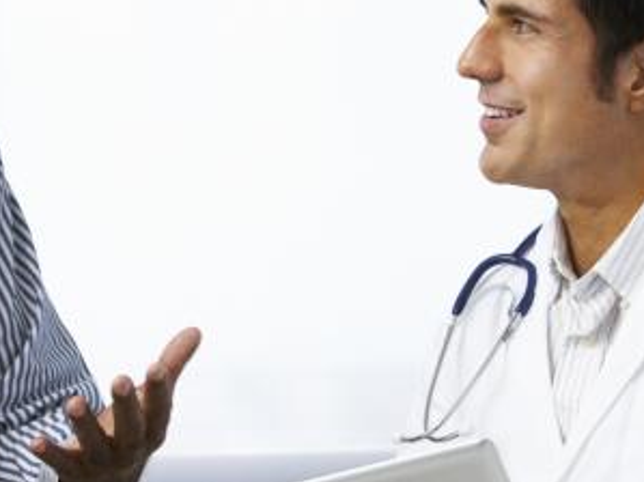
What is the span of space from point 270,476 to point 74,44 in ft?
3.27

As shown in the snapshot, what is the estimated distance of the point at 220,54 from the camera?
162 inches

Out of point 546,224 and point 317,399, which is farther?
point 317,399

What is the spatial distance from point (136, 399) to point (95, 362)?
2.18m

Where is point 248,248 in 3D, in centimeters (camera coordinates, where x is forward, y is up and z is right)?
(411, -2, -15)

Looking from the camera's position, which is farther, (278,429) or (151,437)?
(278,429)

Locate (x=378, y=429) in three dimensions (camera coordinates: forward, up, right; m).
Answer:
(4.10, -0.39, 0.12)

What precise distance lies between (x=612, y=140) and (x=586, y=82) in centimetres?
7

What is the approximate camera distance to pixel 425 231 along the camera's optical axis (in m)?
4.09

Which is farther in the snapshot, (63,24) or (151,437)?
(63,24)

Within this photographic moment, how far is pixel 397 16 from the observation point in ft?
13.5

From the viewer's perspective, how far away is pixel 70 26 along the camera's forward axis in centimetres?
412

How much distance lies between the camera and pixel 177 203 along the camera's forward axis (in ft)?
13.5

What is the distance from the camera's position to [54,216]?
4108mm

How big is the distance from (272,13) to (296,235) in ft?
1.53

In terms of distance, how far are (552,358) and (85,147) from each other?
2.18 metres

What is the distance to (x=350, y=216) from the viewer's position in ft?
13.5

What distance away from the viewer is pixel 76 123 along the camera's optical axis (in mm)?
4115

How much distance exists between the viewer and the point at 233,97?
4109mm

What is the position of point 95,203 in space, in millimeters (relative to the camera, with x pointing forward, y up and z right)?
(4114, 79, -476)

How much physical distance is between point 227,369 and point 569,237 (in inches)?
79.7
